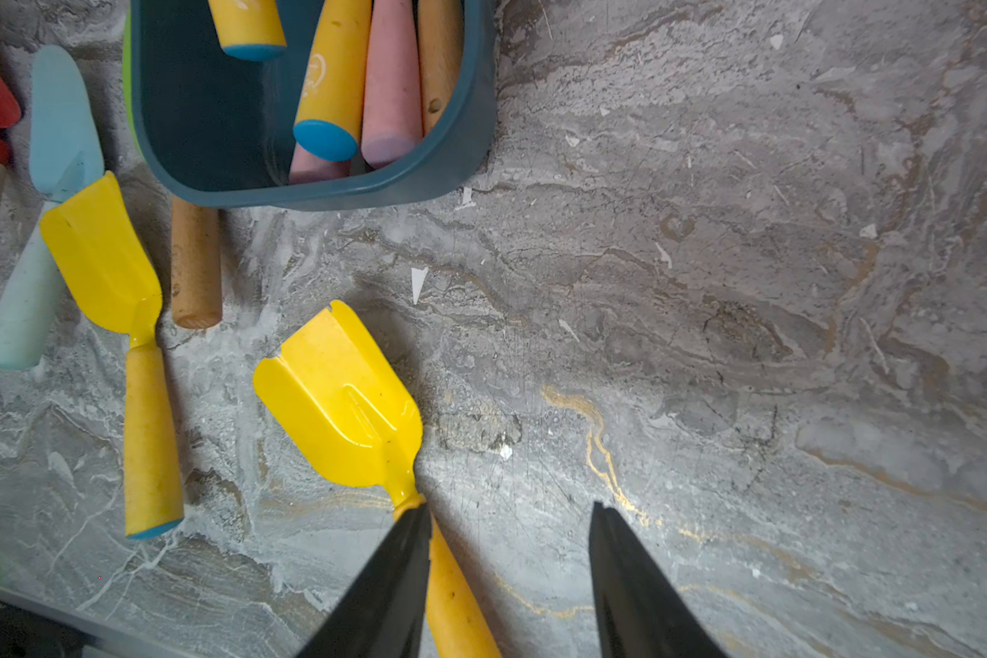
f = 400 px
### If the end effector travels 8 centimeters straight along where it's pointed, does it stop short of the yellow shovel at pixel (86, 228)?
Yes.

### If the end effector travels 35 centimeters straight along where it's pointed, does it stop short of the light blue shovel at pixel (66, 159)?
No.

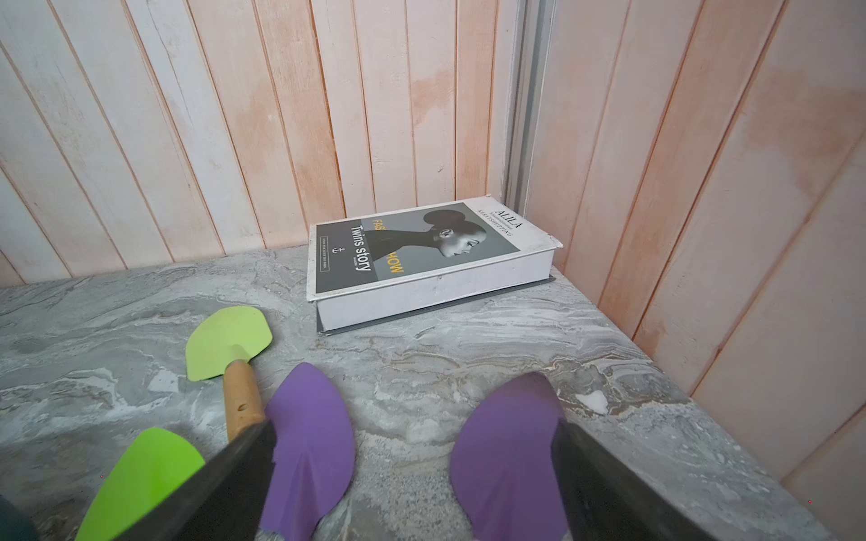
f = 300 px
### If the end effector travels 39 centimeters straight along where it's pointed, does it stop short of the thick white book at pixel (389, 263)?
No.

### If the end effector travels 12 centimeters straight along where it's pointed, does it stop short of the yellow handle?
No.

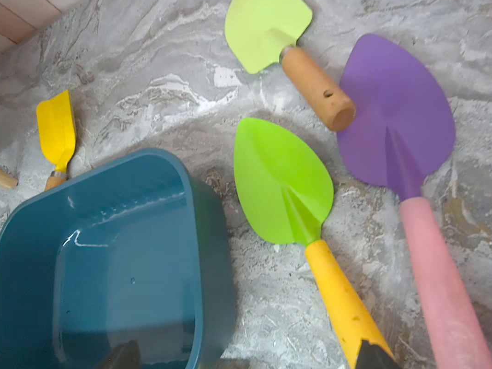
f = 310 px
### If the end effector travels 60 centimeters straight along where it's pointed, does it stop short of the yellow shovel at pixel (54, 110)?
No.

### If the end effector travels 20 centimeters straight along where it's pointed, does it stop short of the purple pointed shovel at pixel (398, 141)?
No.

